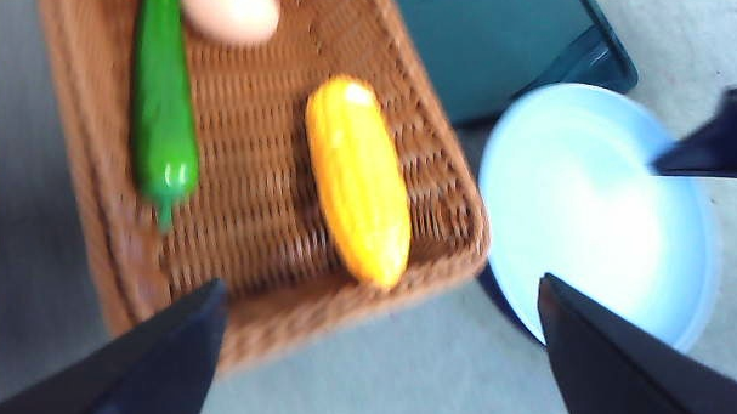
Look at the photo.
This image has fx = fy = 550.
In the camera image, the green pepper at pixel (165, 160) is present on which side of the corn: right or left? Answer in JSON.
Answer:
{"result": "left"}
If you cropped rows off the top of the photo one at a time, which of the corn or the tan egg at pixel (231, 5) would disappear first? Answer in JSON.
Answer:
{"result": "the tan egg"}
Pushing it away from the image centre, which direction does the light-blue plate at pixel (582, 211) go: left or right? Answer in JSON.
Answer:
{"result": "right"}
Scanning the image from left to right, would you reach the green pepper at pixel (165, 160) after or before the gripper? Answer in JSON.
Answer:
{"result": "before"}
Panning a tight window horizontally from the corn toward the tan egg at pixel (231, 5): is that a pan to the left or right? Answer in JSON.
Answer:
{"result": "left"}
